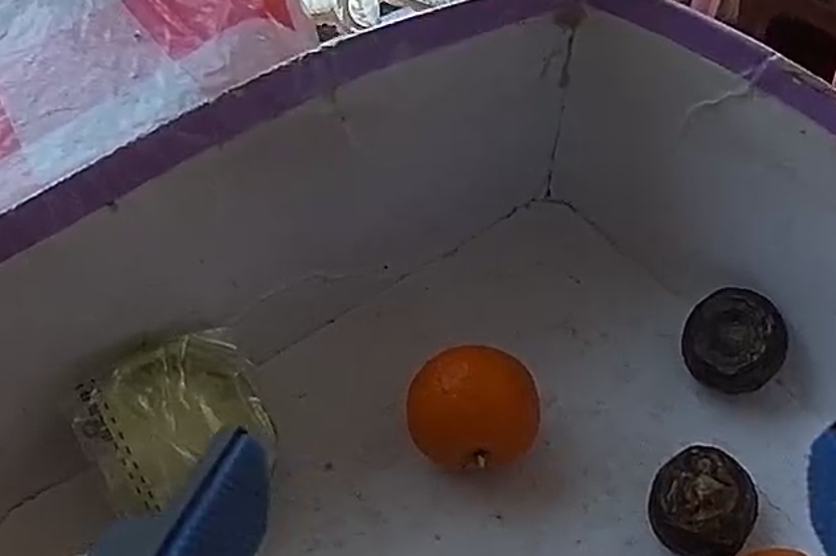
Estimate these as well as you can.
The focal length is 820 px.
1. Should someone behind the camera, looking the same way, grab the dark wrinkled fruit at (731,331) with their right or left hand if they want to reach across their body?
left
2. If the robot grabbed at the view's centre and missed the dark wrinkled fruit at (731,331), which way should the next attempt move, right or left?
right
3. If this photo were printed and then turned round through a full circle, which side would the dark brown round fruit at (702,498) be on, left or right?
right
